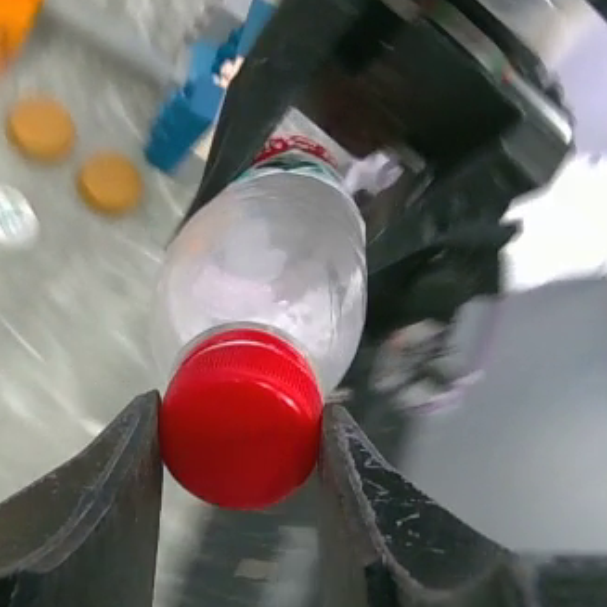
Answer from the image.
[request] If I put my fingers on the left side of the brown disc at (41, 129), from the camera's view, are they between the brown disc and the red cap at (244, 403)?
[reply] no
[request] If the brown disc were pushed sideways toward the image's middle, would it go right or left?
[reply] right
